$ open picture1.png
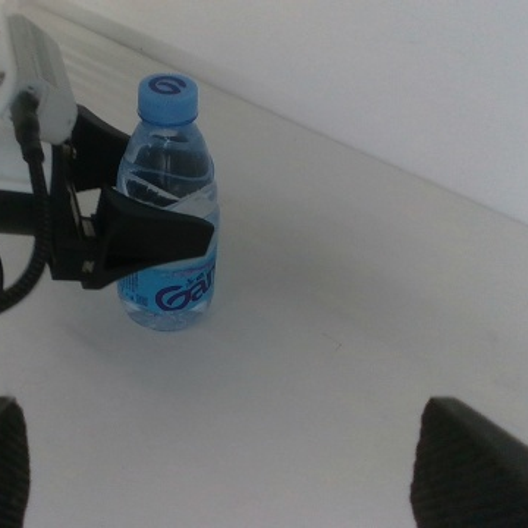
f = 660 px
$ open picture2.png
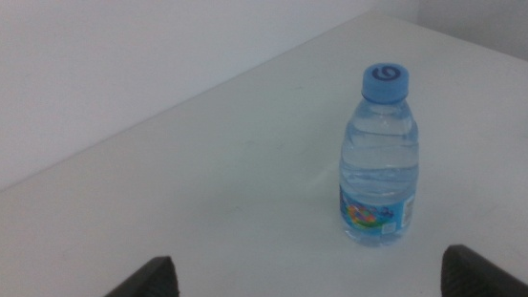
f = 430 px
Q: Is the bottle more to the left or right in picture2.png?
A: Right
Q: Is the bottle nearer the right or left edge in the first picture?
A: Left
